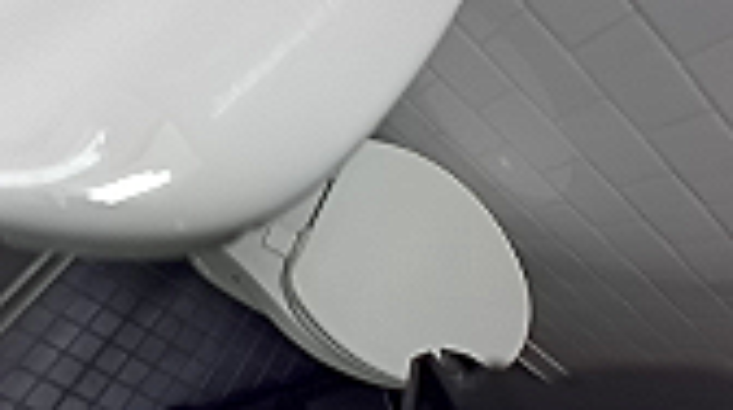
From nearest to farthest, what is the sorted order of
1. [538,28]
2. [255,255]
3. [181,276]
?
[538,28]
[255,255]
[181,276]

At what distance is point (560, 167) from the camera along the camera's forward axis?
0.594 m

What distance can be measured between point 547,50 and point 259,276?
45.9 cm

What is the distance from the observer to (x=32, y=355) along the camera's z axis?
0.726 metres

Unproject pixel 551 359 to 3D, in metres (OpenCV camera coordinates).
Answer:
(0.564, 0.431, 1.156)

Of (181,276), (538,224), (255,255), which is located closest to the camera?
(255,255)

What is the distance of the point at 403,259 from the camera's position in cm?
59.5

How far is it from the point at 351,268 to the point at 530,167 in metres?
0.328

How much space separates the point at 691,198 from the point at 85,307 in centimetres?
106.0

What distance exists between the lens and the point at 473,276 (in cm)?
65.3

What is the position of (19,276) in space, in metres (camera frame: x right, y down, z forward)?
(-0.658, 0.120, 0.745)

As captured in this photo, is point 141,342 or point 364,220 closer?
point 364,220

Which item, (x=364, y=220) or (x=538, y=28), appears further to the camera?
(x=364, y=220)

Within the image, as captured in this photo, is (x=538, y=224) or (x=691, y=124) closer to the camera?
(x=691, y=124)

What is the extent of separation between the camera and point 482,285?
658 mm

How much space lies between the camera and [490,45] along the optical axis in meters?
0.495

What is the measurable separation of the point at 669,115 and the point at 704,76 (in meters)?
0.056

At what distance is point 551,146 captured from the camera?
1.873 feet

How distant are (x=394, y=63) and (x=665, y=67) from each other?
0.404 metres

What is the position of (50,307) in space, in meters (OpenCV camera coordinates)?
(-0.607, 0.181, 0.755)

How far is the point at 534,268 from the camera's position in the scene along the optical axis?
0.834 meters

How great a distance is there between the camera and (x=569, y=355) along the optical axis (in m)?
1.084

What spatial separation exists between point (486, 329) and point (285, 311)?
0.333 meters
